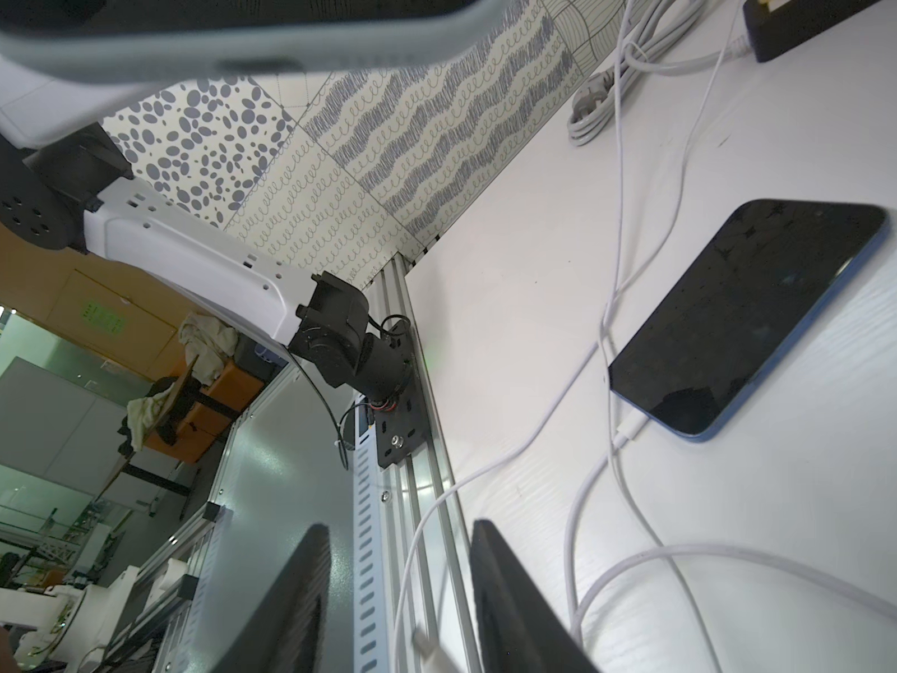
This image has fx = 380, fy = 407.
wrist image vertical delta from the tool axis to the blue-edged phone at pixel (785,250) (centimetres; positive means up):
2.8
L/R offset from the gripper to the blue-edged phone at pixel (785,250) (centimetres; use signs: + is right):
22.3
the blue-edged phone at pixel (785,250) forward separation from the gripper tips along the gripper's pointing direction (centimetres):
15.3
